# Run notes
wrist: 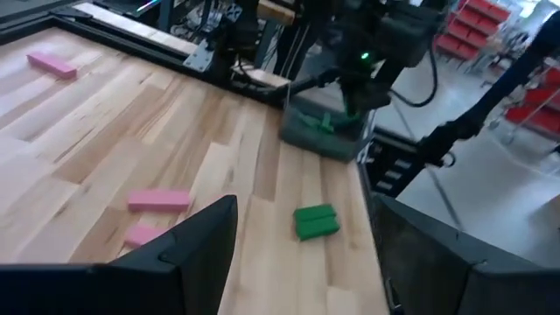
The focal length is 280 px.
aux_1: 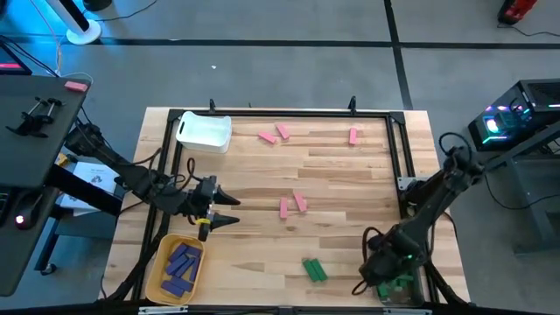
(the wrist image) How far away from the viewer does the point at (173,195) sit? about 0.39 meters
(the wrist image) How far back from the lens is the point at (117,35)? about 0.67 meters
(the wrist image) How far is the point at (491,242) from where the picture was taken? about 2.19 meters
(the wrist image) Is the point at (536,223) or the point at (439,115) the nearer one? the point at (536,223)
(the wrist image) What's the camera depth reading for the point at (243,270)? about 0.36 meters
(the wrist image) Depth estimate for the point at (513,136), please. about 4.55 meters
